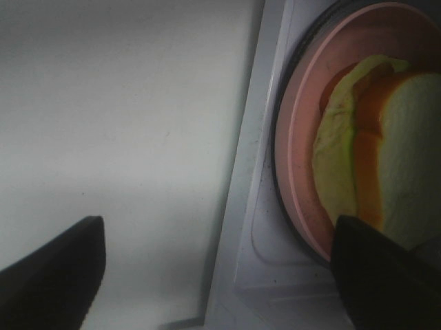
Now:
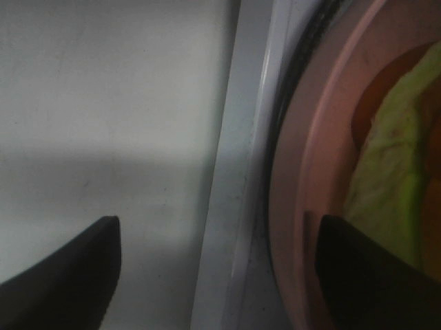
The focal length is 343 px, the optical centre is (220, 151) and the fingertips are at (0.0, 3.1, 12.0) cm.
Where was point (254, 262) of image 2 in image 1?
[263, 182]
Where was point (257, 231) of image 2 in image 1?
[265, 163]
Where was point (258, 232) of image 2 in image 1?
[266, 164]
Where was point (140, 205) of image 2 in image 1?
[194, 150]
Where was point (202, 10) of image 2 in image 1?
[237, 23]
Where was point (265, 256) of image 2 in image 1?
[270, 179]
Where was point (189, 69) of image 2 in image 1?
[227, 64]
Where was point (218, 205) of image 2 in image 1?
[243, 148]
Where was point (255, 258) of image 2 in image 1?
[264, 180]
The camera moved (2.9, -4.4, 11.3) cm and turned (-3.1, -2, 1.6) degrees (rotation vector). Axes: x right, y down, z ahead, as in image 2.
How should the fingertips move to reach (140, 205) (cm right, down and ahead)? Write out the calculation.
Match in image 1: (194, 150)
Lens distortion: small
Without the rotation = (194, 150) rotated by (3.1, 2, -1.6) degrees = (206, 132)
Shift in y = 132 − 205 = -73 px
Pixels from centre = 132 − 151 = -19 px
Depth = (focal length × move down − pixels from centre × move ahead) / shift = (343 × (-4.4) − (-19) × 11.3) / (-73) = (-1509.2 − (-214.7)) / (-73) = -1294.5 / (-73) = 17.7 cm
Right of the camera = (x − centre x) × depth / focal length = (140 − 220) × 17.7 / 343 = -4.1 cm
Down from the camera = (y − centre y) × depth / focal length = (205 − 151) × 17.7 / 343 = 2.8 cm
From the fingertips = (right, down, depth) − fingertips = (-4.1, 2.8, 17.7) − (0.0, 3.1, 12.0) = (-4.1, -0.3, 5.7) cm
Between the fingers? no
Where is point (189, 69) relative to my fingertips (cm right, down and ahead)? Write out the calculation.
Match in image 1: (227, 64)
Lens distortion: small
Without the rotation = (227, 64) rotated by (3.1, 2, -1.6) degrees = (236, 44)
Shift in x = 236 − 189 = 47 px
Pixels from centre = 236 − 220 = 16 px
Depth = (focal length × move right − pixels from centre × move ahead) / shift = (343 × 2.9 − 16 × 11.3) / 47 = (994.7 − 180.8) / 47 = 813.9 / 47 = 17.3 cm
Right of the camera = (x − centre x) × depth / focal length = (189 − 220) × 17.3 / 343 = -1.6 cm
Down from the camera = (y − centre y) × depth / focal length = (69 − 151) × 17.3 / 343 = -4.1 cm
From the fingertips = (right, down, depth) − fingertips = (-1.6, -4.1, 17.3) − (0.0, 3.1, 12.0) = (-1.6, -7.2, 5.3) cm
Between the fingers? no
